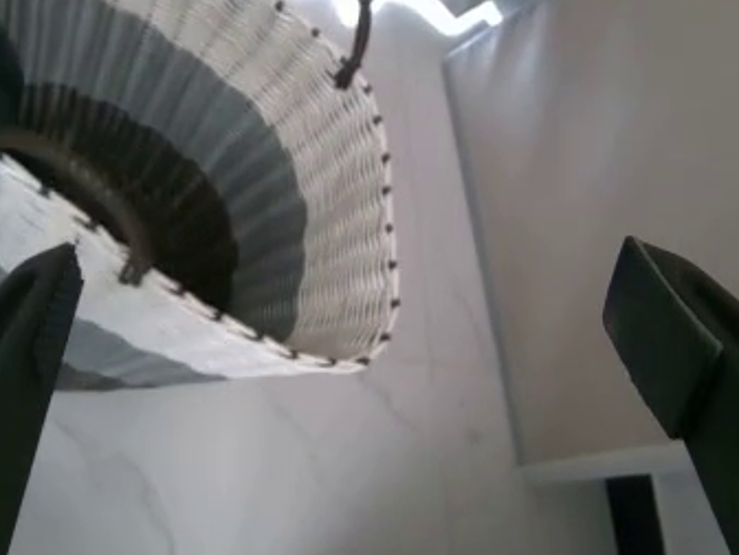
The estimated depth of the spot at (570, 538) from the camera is 127 cm.
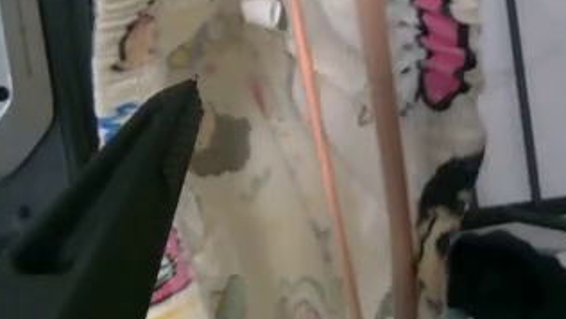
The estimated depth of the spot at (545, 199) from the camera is 112 cm.
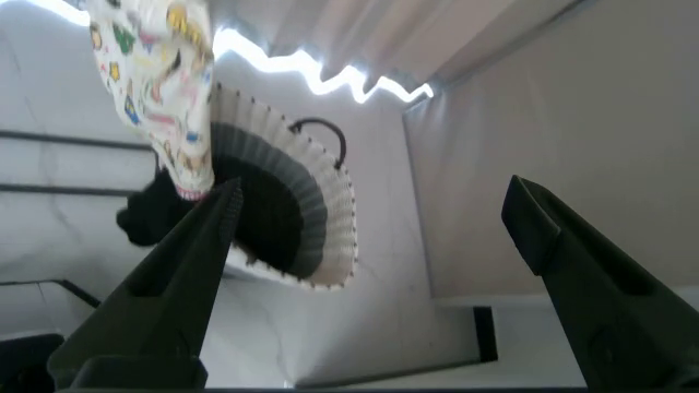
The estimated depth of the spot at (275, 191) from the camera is 105 cm.
